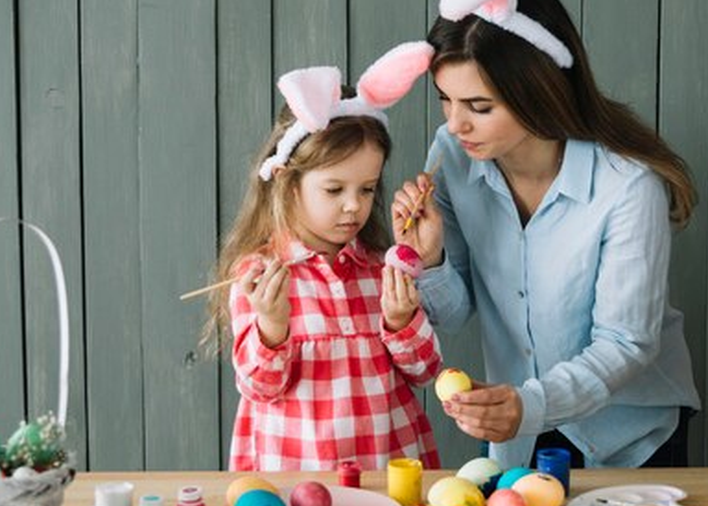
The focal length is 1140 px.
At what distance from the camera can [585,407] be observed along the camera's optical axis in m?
1.96

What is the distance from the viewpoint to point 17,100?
2575mm

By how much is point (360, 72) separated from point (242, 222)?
51 centimetres

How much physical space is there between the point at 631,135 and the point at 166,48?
3.45 ft

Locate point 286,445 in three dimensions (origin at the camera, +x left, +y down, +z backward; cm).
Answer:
(12, 35, -210)

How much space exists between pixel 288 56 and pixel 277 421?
34.3 inches

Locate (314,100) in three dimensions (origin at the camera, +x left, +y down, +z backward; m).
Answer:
(0.07, -0.27, -2.01)

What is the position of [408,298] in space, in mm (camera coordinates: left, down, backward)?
(-97, 80, -2027)

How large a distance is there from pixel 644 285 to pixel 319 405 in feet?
2.08

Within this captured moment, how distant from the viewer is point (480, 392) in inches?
68.9

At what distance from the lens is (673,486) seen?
168cm

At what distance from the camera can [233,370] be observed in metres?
2.64

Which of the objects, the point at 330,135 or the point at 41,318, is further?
the point at 41,318

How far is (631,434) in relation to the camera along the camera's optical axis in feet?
7.22

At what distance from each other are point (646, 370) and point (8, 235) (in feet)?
4.72

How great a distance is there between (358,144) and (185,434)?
3.06 feet

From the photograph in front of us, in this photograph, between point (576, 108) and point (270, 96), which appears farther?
point (270, 96)

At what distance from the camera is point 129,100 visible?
2.57 m

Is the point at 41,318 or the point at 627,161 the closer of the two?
the point at 627,161

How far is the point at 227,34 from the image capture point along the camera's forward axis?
2558mm

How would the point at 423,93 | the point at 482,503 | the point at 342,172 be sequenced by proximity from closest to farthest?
1. the point at 482,503
2. the point at 342,172
3. the point at 423,93

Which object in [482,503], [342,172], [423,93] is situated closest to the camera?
[482,503]

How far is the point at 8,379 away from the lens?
8.66 ft
